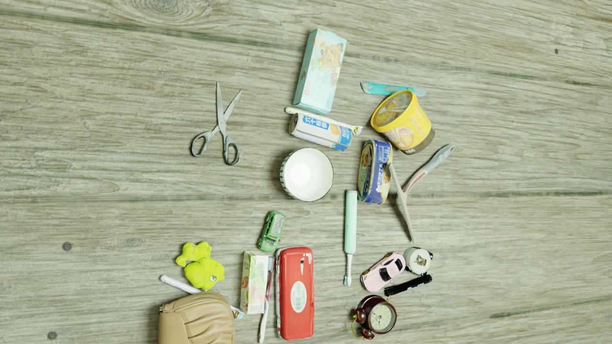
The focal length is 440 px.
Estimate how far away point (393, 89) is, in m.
1.062
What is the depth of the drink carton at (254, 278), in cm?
91.8
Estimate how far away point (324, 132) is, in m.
0.946
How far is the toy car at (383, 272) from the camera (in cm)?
104.7
